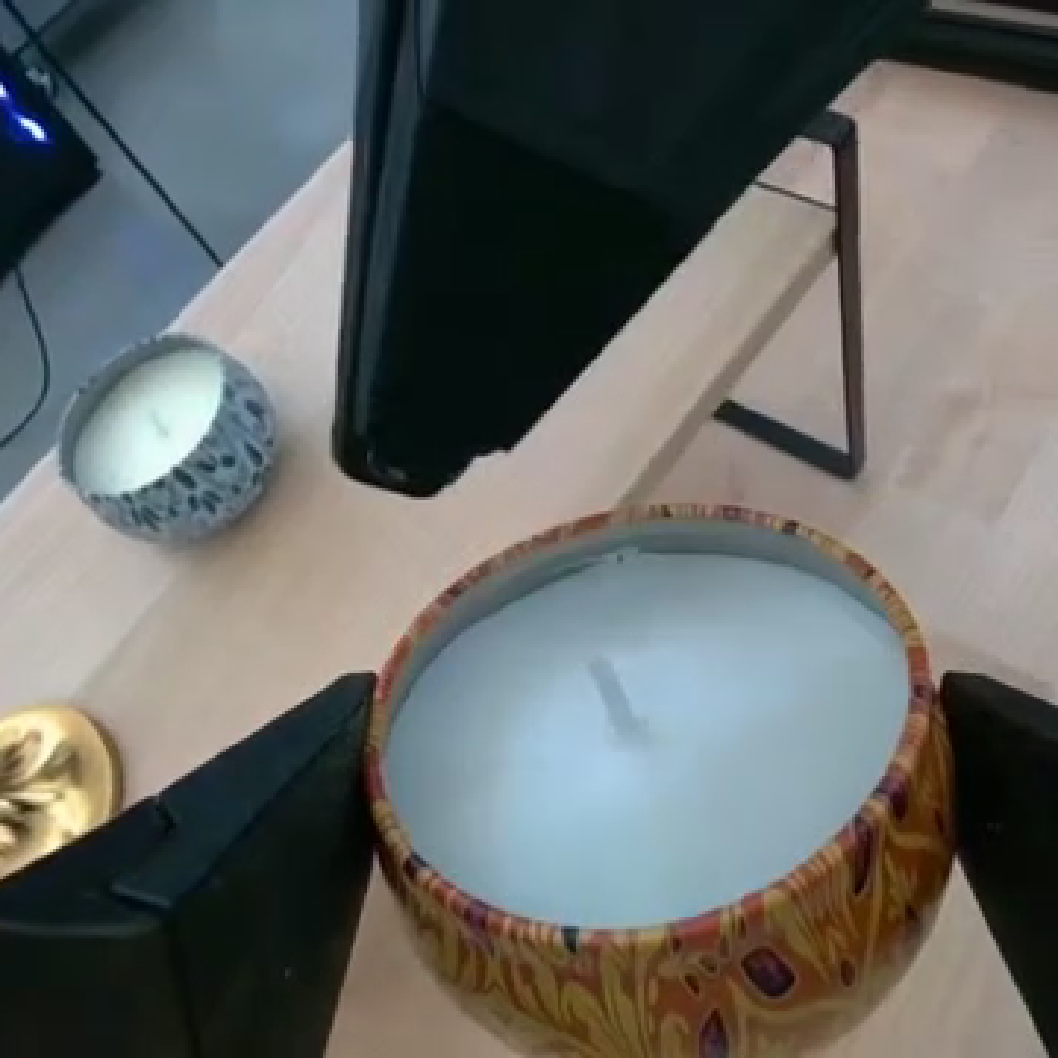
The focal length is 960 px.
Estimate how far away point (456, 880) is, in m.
0.090
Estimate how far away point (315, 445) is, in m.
0.301
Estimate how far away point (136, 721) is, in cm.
27.3
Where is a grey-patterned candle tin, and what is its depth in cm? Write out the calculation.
Location: (198, 498)
Endpoints: (97, 515), (245, 367)
Size in pixels = sqrt((245 - 97)^2 + (515 - 367)^2) = 209 px
Real size: about 6.0 cm
Distance from the camera = focal length * real size / size in pixels = 960 * 6.0 / 209 = 27.6 cm
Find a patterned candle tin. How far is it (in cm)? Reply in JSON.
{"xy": [747, 983], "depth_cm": 8.0}
